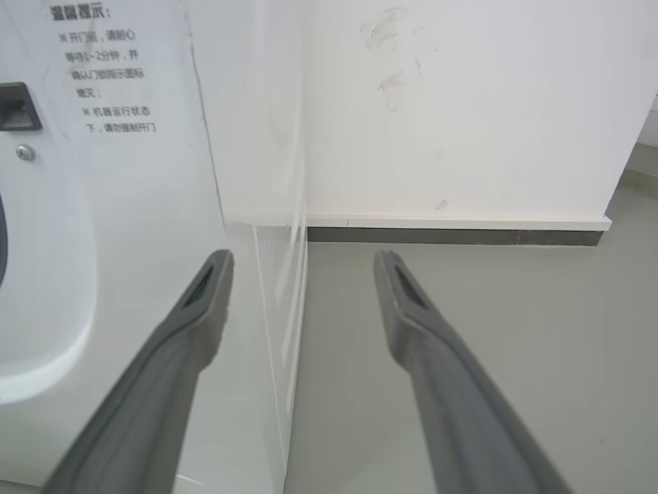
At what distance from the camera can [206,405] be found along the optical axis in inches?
10.36

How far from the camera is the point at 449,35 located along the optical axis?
2.089 ft

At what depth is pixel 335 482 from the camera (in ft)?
1.522

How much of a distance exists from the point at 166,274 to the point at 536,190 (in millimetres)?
818

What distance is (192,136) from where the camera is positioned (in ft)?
0.468

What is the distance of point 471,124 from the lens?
72.1 centimetres

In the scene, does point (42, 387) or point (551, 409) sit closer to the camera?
point (42, 387)

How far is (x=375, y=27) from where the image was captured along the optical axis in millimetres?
635

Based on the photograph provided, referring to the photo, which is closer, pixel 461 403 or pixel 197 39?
pixel 461 403

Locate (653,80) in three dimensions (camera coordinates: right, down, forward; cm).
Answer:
(58.9, -30.2, 66.3)

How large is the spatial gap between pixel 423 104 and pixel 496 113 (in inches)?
5.54

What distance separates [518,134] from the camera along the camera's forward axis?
2.393 feet

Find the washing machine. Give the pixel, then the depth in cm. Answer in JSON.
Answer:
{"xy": [127, 200], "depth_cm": 15.9}

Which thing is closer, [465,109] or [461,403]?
[461,403]

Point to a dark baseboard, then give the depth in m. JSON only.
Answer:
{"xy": [452, 235], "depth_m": 0.865}

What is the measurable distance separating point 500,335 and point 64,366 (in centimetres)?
65.3

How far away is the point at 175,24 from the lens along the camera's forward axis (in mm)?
120

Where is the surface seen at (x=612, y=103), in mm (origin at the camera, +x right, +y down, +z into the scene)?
(529, -268, 690)

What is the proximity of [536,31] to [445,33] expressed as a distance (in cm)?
15.4
